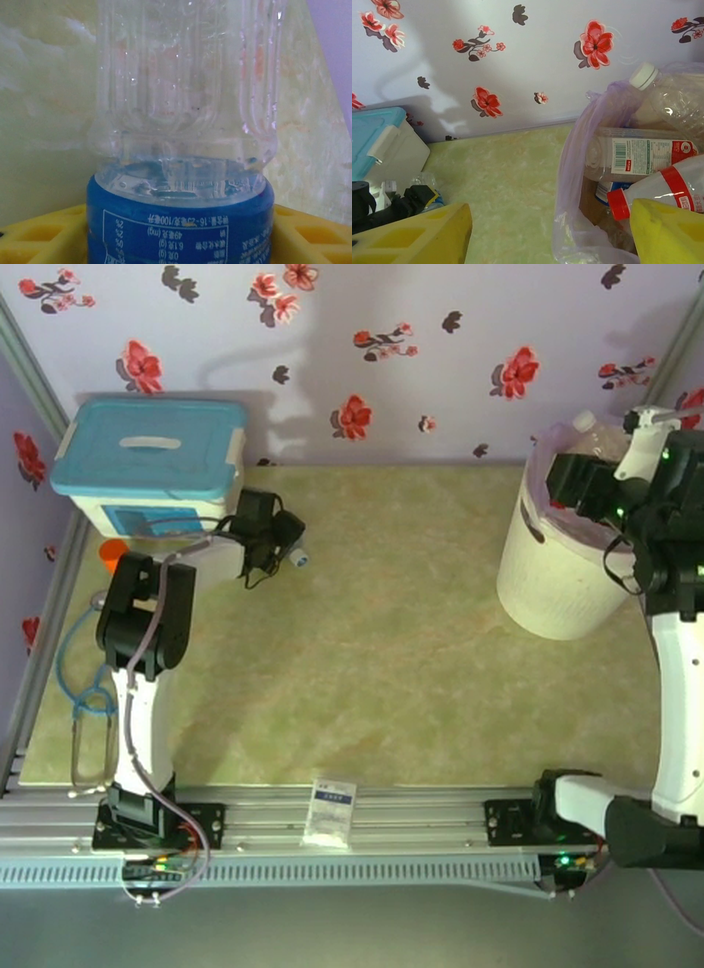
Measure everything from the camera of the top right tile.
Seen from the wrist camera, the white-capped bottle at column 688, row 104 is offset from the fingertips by 185 millimeters to the right.
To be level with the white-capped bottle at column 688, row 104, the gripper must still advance 216 millimeters.
